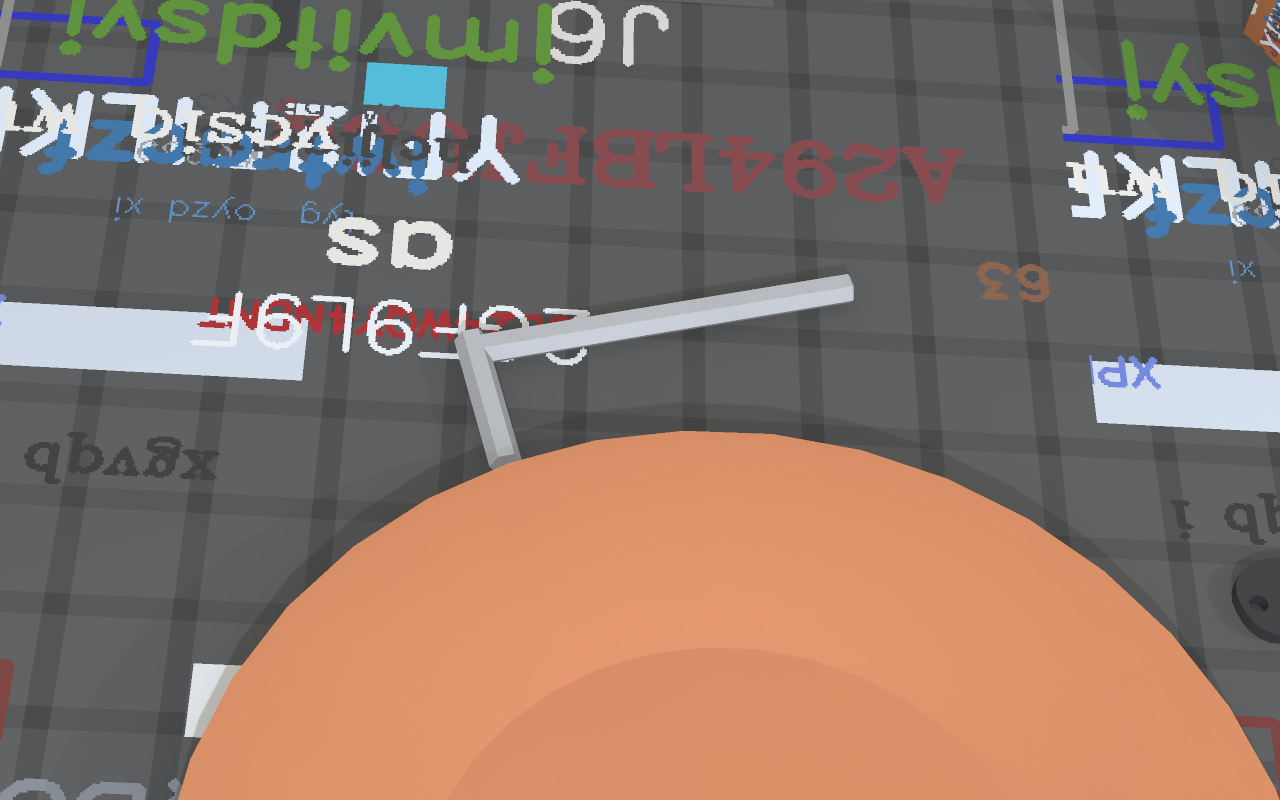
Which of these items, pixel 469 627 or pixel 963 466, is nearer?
pixel 469 627

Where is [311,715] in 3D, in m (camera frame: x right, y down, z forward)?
(-0.062, 0.059, 0.479)

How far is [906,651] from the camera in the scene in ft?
1.650

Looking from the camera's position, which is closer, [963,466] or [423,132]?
[963,466]

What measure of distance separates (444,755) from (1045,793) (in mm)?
115

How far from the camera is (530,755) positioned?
48.6 centimetres

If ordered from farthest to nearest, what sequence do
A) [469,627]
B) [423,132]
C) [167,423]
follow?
[423,132] → [167,423] → [469,627]

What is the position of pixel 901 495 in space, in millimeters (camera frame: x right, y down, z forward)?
(53, 19, 517)

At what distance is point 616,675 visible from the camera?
49.8 cm

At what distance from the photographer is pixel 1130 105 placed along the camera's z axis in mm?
604

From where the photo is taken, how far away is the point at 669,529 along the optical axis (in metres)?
0.510

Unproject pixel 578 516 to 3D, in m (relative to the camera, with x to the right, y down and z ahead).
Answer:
(-0.012, 0.023, 0.509)

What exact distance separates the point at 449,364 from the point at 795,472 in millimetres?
80

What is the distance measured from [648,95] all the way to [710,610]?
0.144 metres

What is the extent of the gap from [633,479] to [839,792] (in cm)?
7.6

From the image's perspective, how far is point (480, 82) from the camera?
0.592m

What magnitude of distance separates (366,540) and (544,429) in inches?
2.11

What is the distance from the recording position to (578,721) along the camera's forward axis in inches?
19.35

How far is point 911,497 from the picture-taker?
517 millimetres

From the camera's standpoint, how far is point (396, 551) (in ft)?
1.639

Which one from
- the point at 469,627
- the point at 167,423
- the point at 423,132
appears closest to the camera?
the point at 469,627

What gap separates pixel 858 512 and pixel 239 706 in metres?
0.130

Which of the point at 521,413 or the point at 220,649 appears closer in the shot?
the point at 220,649
